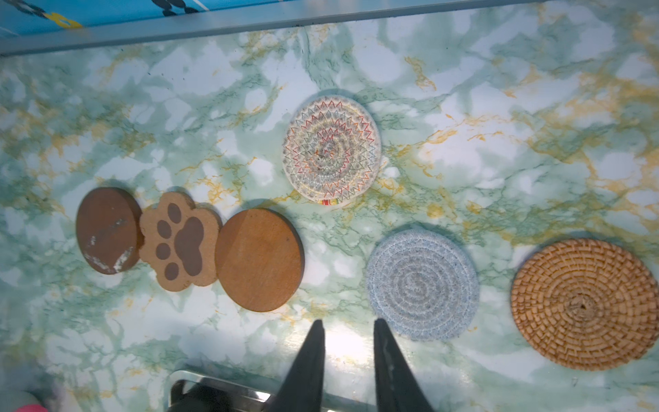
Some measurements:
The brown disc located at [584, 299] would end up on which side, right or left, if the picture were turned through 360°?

Right.

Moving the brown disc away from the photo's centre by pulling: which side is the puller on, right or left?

Right.

